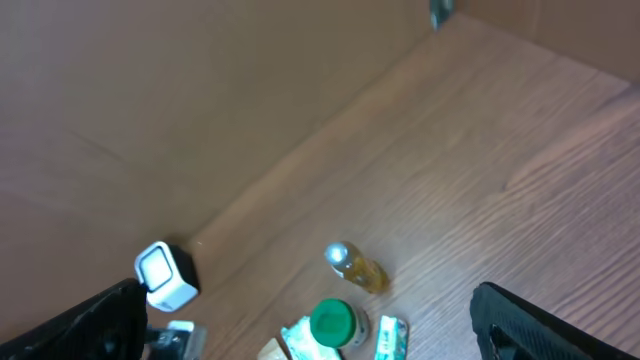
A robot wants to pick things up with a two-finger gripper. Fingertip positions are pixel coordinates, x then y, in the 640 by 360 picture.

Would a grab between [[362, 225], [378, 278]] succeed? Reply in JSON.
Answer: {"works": false, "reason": "misses"}

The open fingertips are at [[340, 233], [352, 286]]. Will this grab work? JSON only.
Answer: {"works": true}

